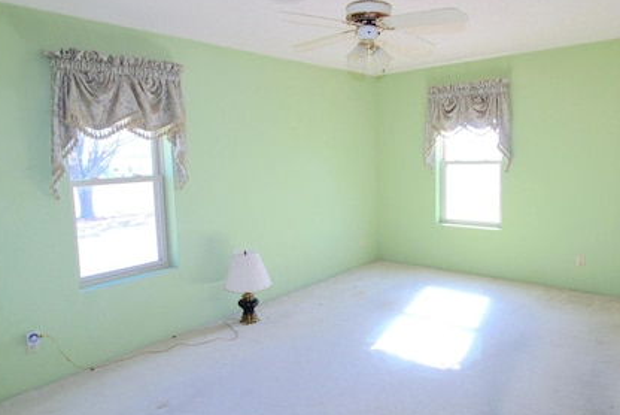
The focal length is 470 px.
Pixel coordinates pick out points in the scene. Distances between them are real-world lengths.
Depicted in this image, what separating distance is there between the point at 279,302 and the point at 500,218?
249cm

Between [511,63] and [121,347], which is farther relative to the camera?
[511,63]

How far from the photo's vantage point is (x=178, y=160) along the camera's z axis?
356 cm

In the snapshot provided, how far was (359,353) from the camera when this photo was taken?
3294 mm

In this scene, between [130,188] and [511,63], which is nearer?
[130,188]

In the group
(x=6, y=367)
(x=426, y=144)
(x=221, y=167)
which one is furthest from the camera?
(x=426, y=144)

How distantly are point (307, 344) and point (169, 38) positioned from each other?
2.52m

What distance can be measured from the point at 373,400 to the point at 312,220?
246 centimetres

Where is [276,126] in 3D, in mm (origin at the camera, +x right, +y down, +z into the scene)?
(-318, -775, 4442)

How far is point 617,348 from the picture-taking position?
323cm

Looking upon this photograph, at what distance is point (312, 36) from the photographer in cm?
370

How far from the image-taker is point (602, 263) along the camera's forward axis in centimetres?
432

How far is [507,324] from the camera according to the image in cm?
373

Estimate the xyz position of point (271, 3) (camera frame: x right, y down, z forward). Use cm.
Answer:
(-23, -125, 286)

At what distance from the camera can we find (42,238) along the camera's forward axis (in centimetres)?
295

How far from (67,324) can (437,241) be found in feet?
12.6

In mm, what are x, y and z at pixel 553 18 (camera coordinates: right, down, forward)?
(1765, -1366, 3361)

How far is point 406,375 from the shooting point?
2.95 m

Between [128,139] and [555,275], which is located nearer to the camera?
[128,139]

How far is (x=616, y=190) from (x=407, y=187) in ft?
6.90

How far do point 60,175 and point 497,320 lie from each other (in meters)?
3.41

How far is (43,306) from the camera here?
9.76 feet

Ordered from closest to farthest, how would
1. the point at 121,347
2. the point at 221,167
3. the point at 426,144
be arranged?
the point at 121,347 → the point at 221,167 → the point at 426,144
